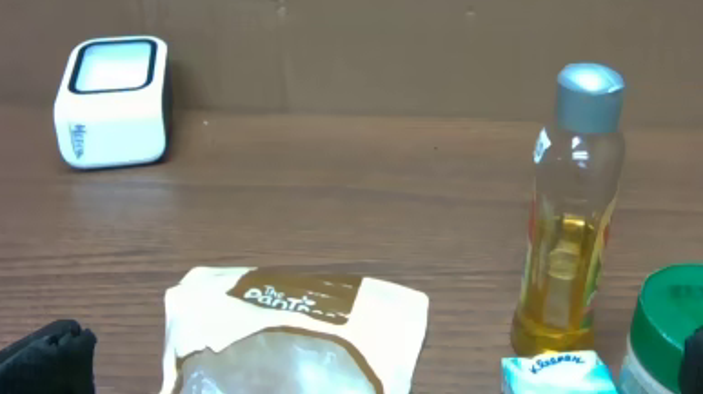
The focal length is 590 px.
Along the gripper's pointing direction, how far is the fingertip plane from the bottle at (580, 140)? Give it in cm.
18.0 cm
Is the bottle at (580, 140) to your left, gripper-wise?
no
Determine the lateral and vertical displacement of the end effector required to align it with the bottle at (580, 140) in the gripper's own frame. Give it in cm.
right by 8.3 cm, down by 4.5 cm
